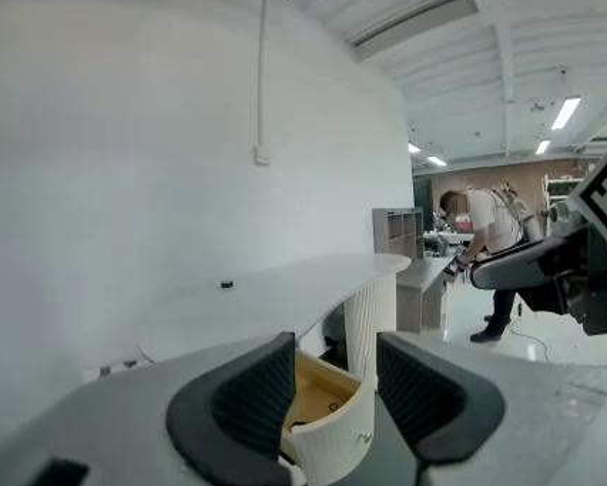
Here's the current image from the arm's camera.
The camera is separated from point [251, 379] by 8.4 centimetres.
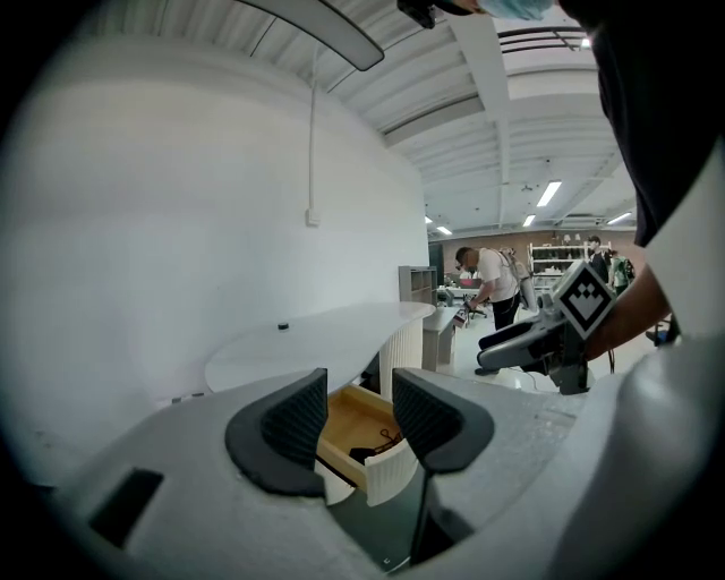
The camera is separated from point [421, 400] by 8.1 centimetres.
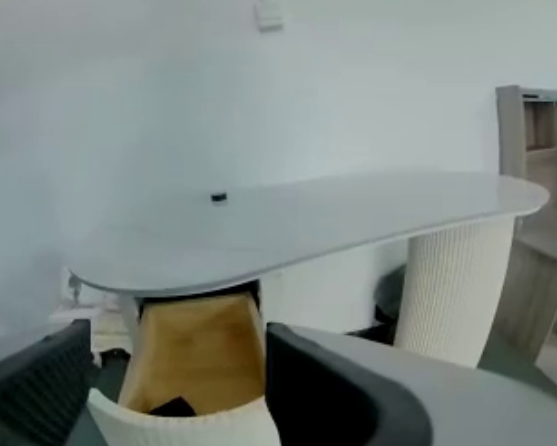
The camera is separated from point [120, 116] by 79.0 centimetres.
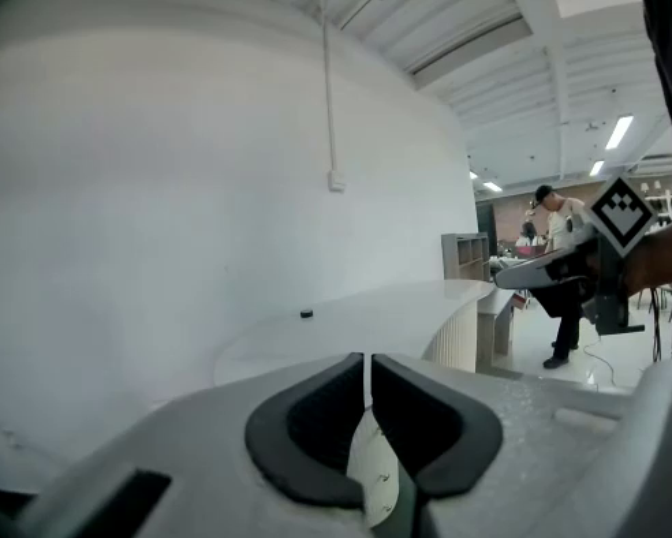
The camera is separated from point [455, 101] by 179.7 centimetres.
